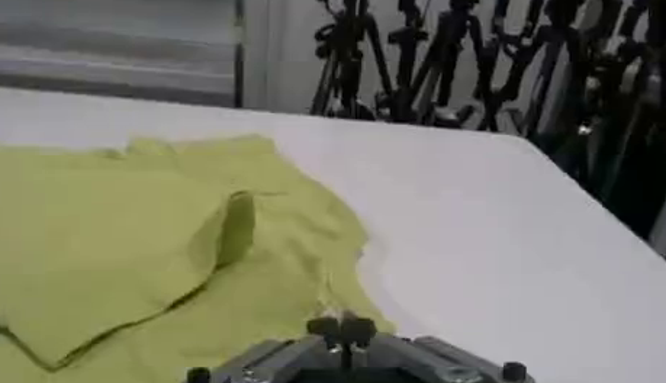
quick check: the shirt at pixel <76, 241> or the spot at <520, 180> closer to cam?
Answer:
The shirt at pixel <76, 241>
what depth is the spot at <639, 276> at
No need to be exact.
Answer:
38 cm
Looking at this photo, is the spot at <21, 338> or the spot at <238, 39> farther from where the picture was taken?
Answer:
The spot at <238, 39>
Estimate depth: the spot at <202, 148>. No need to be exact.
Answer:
51 cm
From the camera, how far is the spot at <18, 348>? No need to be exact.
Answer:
24 cm
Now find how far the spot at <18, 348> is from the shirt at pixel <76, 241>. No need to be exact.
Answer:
10 cm
